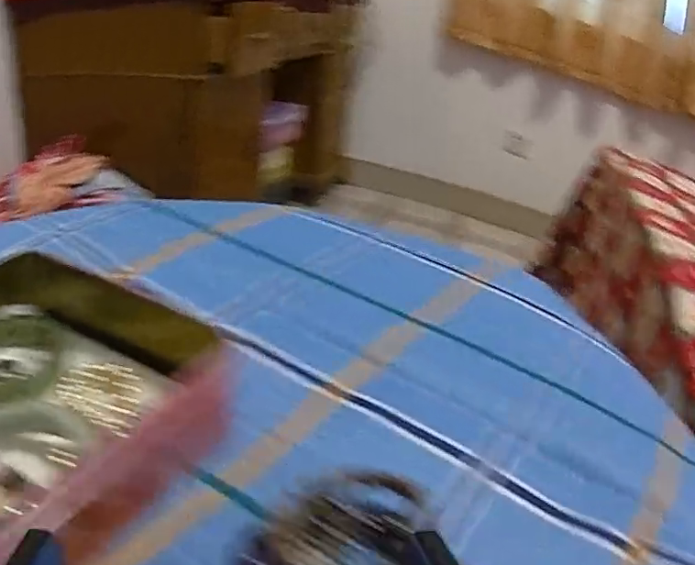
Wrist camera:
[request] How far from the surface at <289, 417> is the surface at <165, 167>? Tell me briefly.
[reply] They're about 1.10 m apart.
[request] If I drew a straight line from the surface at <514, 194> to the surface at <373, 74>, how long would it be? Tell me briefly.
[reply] Somewhere around 0.71 m.
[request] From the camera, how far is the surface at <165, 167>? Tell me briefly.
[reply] Looks like 1.23 m.
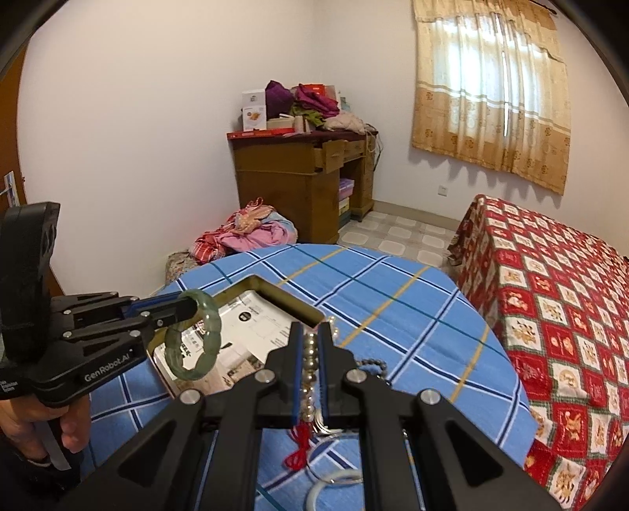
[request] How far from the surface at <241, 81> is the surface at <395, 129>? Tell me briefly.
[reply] They're about 1.33 m apart.
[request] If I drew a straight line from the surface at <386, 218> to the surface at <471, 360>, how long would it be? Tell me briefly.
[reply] Somewhere around 2.05 m.
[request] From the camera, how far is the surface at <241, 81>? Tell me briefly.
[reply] Looks like 1.14 m.
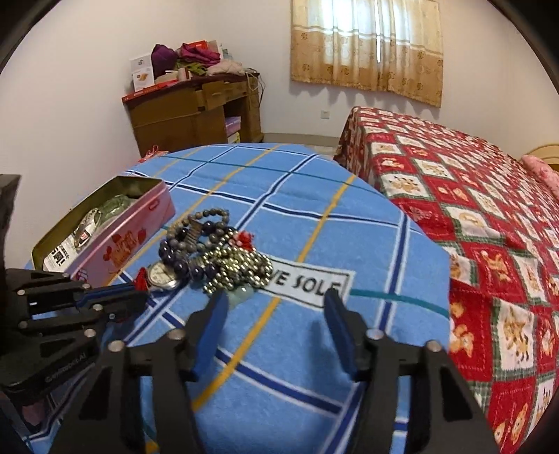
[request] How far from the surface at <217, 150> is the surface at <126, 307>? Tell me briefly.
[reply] They're about 0.34 m apart.
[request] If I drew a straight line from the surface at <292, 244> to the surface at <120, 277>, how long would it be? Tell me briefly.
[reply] Somewhere around 0.18 m.
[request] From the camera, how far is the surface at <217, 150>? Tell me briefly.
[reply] Looks like 0.39 m.
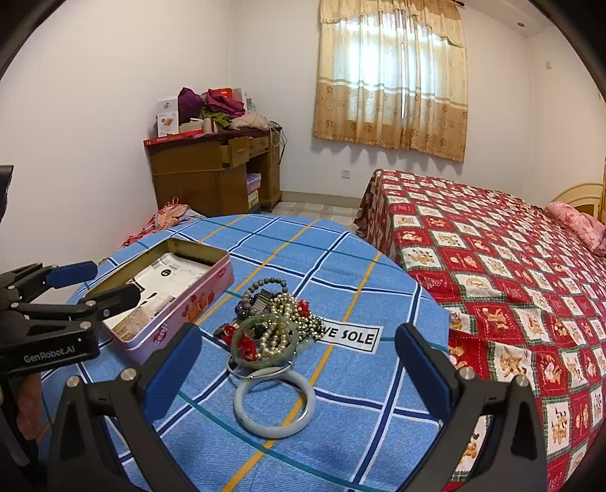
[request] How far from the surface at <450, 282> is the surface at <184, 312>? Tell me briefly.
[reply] They're about 0.40 m apart.
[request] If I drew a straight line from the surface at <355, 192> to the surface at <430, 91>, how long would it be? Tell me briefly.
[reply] Somewhere around 1.31 m.
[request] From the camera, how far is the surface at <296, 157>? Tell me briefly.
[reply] Looks like 2.15 m.
